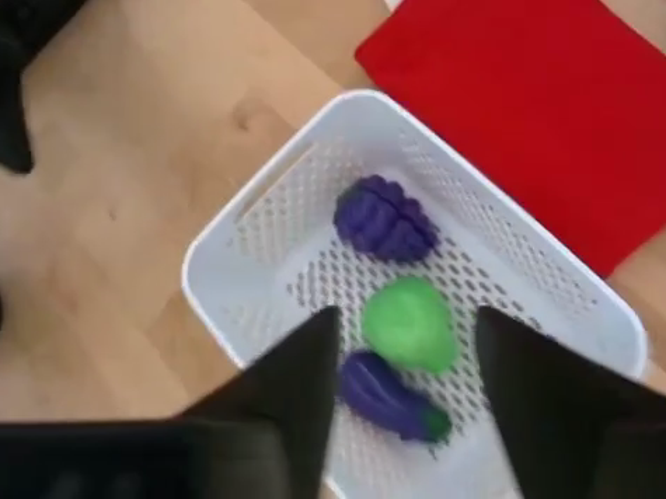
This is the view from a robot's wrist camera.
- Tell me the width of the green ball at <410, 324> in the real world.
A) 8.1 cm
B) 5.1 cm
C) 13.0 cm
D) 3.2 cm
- B
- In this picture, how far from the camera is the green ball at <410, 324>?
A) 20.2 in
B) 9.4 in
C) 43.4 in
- B
